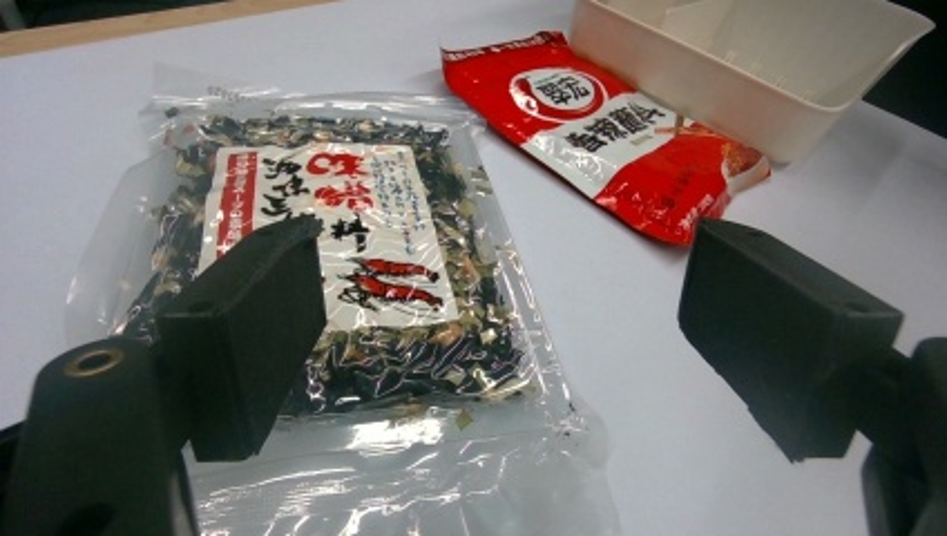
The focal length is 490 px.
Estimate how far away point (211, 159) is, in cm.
23.6
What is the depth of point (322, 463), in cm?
15.6
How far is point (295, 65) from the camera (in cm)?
33.4
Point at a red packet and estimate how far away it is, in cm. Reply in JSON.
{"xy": [659, 170], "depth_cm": 29.6}
